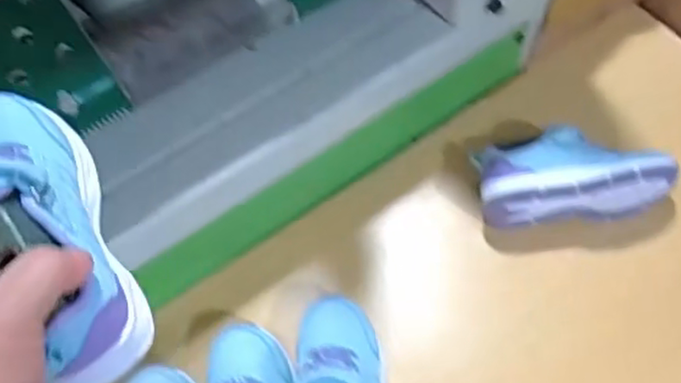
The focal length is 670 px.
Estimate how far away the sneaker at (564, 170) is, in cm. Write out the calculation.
Opposite edges: (479, 184), (677, 162)
True size across the view ≈ 18.8 cm
Size in pixels = √((677 - 479)² + (184 - 162)²) = 199 px
Distance = focal length × true size / size in pixels = 670 × 18.8 / 199 = 63.3 cm
